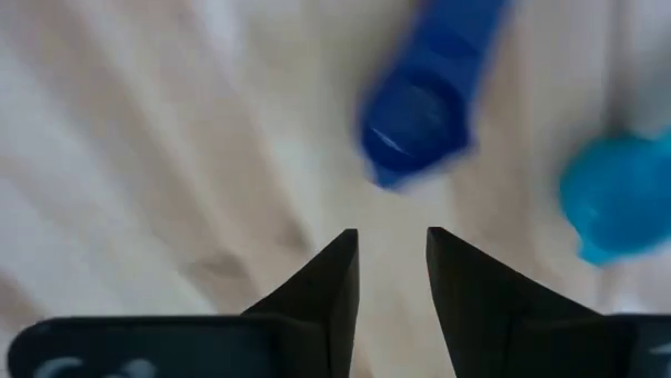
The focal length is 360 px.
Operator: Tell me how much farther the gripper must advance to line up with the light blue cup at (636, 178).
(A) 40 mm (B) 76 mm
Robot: (B) 76 mm
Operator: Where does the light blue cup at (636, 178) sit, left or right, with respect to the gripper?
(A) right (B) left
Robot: (A) right
